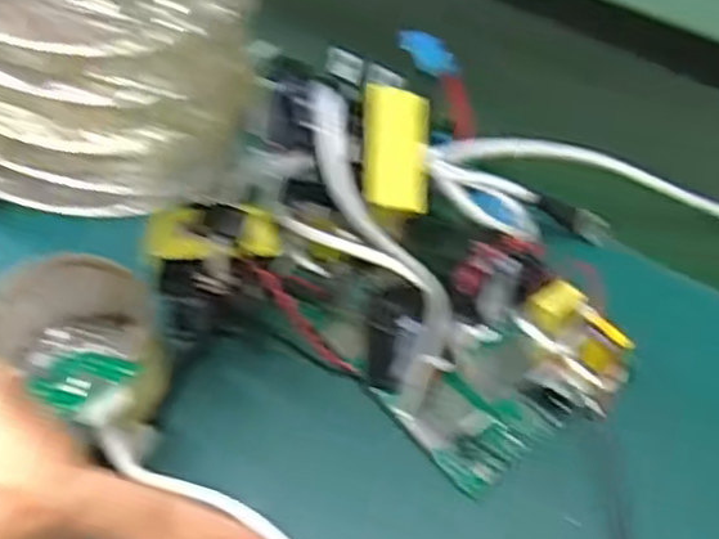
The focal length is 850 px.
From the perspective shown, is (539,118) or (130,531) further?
(539,118)

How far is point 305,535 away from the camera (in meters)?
0.410

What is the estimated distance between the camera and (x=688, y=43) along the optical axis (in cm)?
90.5

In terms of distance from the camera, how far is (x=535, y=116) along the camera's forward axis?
96.2cm

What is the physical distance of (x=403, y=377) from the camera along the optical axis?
0.406 m

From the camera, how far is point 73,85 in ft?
0.970

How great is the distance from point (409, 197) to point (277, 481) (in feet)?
0.512

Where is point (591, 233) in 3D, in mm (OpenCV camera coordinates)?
(135, -21, 488)

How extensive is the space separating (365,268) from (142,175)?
0.154m

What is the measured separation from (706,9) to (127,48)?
0.769 m

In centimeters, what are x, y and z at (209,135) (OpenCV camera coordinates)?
(-5.7, -5.1, 32.6)

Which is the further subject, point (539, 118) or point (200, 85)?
point (539, 118)

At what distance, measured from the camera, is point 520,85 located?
0.953 metres

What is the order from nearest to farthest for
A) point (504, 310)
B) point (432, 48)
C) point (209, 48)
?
point (209, 48) < point (504, 310) < point (432, 48)

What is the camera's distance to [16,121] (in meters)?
0.304

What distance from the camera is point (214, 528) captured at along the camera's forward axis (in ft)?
0.832

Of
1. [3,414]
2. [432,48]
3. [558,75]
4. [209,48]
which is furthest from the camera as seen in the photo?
[558,75]

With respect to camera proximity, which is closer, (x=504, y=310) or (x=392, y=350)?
(x=392, y=350)

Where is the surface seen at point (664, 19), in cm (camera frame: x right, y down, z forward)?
(32.8, -26.8, 90.2)

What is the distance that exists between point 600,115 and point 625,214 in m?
0.123

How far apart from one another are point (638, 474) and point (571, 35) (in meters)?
0.605

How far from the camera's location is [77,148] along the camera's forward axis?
31.0 centimetres

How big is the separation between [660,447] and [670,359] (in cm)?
4.9
